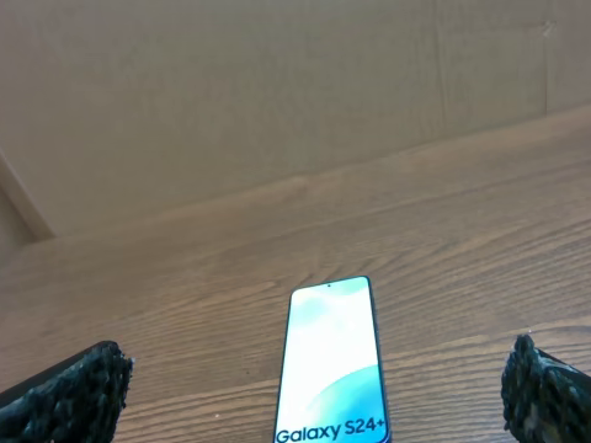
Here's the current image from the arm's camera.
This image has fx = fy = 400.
**Question:** Need to know the nearer one: point <390, 303> or point <488, 163>. Use a full sentence.
**Answer:** In the comparison between point <390, 303> and point <488, 163>, the closer to the camera is point <390, 303>.

**Question:** Has point <72, 103> got more than 40 cm of space between it and the camera?
**Answer:** Yes.

**Question:** Is point <46, 164> nearer than 100 cm to the camera or not?
**Answer:** Yes.

**Question:** Does point <171, 294> appear closer to the camera than point <172, 58> in this picture?
**Answer:** Yes.

**Question:** Tell me if point <205, 279> is nearer to the camera than 62 cm.
**Answer:** Yes.

**Question:** How much distance lies between point <72, 103> and point <171, 294>, point to point? A rough figure will do. Use a full sentence.
**Answer:** Taking depth into account, point <72, 103> and point <171, 294> are 34 cm apart.

